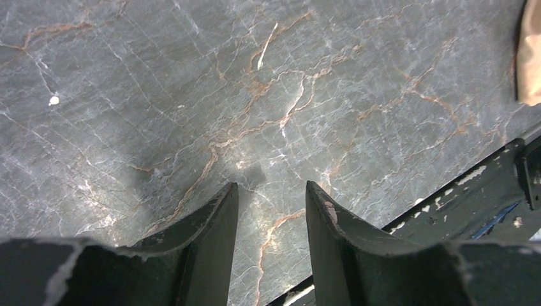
### From the viewpoint of this shot, is the point at [252, 65] under 33 cm away?
Options: No | Yes
Yes

### I'm trying to figure out if the point at [328, 267] or the point at [32, 92] is closer to the camera. Which?
Options: the point at [32, 92] | the point at [328, 267]
the point at [328, 267]

### Would you say the point at [483, 208] sits under 18 cm away from the camera?
Options: Yes | No
No

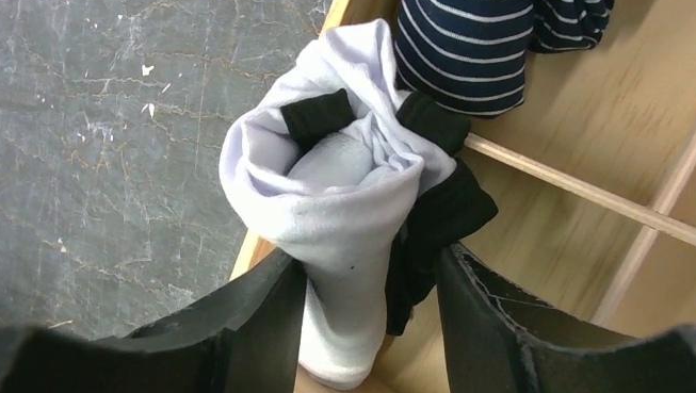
### From the viewpoint of this shot, is the point at [107, 279] under 20 cm away?
Options: Yes | No
No

### I'm trying to figure out if the point at [120, 45] or the point at [378, 205] is closer to the camera. Which?
Options: the point at [378, 205] | the point at [120, 45]
the point at [378, 205]

### Would you say the point at [286, 19] sits under 10 cm away from the camera?
Options: Yes | No
No

